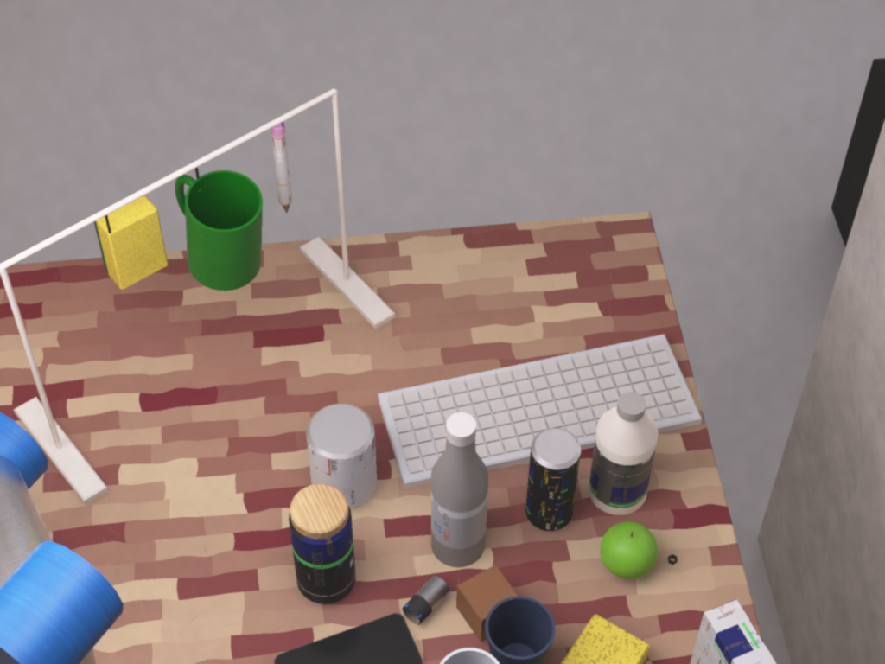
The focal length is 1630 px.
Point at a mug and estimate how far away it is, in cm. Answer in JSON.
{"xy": [222, 209], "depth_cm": 178.8}
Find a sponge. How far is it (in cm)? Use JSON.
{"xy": [131, 242], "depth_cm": 172.0}
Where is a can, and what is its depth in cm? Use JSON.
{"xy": [552, 479], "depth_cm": 173.0}
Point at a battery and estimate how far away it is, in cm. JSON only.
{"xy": [426, 600], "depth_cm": 173.6}
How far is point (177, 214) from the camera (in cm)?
331.5
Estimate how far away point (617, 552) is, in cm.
174.4
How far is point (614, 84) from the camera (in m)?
3.56
